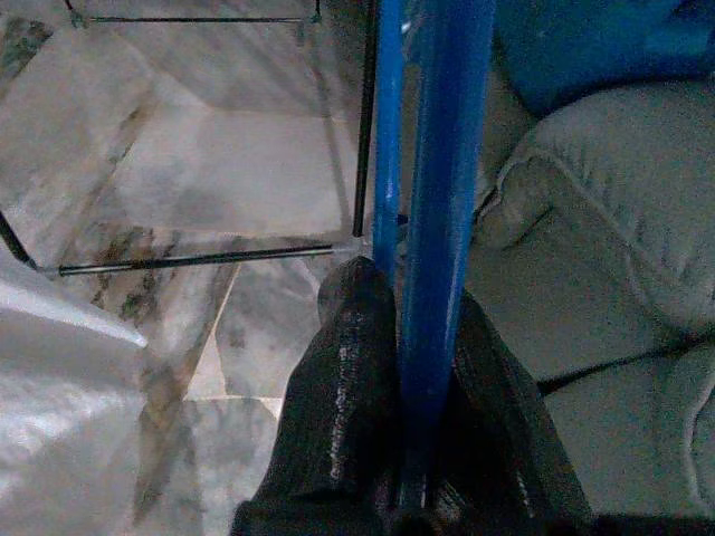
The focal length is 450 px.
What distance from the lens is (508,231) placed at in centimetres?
48.7

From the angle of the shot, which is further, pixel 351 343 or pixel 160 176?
pixel 160 176

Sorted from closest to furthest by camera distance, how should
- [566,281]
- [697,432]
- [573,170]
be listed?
1. [697,432]
2. [573,170]
3. [566,281]

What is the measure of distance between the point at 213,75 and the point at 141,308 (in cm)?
51.8

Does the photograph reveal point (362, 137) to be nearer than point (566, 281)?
No

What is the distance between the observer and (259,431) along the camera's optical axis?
0.707 metres

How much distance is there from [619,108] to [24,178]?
93.9 cm

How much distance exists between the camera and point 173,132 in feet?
2.954

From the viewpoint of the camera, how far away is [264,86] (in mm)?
968

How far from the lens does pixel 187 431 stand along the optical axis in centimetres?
69.5

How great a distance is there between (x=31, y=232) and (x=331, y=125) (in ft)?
1.924

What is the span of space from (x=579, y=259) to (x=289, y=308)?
0.506 m

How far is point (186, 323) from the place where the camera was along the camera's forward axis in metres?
0.762

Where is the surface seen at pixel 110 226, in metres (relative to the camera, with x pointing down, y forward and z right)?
(-0.071, 0.816, -0.448)

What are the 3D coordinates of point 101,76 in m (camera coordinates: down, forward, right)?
(-0.389, 0.929, -0.530)

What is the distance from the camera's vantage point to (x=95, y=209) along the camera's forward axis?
0.825 meters

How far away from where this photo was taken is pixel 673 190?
286mm

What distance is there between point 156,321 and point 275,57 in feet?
2.048

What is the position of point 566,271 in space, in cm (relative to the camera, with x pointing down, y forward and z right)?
(0.6, 42.2, 19.4)

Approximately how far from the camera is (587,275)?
0.397 m

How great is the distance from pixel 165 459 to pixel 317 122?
0.679 m

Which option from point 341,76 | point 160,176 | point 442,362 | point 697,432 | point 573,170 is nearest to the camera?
point 442,362

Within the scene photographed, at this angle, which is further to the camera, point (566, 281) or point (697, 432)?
point (566, 281)
